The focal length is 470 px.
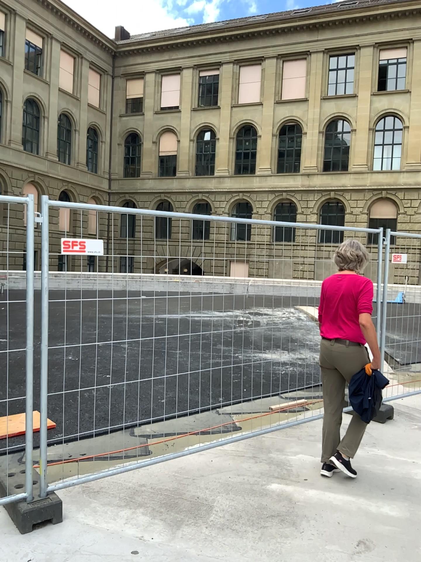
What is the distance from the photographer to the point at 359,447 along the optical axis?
4062 millimetres

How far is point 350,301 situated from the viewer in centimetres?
342

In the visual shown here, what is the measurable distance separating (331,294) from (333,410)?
0.86 m

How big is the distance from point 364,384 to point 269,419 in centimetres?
148

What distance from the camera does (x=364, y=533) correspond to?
2.78 meters

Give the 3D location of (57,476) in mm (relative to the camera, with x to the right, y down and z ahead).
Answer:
(-1123, 1431, 3406)

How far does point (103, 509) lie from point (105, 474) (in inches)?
18.7

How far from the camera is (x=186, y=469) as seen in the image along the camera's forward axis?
3574 millimetres

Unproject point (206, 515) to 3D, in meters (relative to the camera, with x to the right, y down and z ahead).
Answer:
(-0.03, 1.49, 2.95)

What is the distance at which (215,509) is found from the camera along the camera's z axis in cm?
303

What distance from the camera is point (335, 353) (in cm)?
338

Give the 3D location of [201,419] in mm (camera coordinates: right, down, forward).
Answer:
(-95, 1378, 4617)

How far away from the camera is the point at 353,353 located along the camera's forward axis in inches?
134

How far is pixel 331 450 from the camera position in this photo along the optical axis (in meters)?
3.51

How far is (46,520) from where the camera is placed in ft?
9.27

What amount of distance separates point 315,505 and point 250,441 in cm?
111
